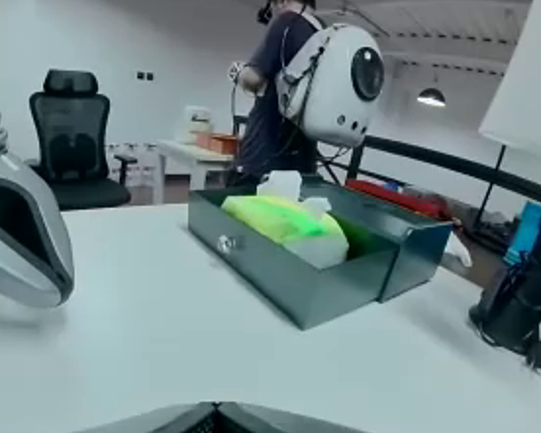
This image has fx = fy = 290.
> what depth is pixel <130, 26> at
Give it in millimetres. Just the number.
3201
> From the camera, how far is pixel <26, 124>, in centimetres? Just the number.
272
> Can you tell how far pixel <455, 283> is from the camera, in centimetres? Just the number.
42
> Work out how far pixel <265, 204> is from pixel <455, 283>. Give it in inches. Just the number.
13
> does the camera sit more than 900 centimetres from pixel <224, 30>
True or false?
False.
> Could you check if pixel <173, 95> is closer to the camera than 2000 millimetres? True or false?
False.
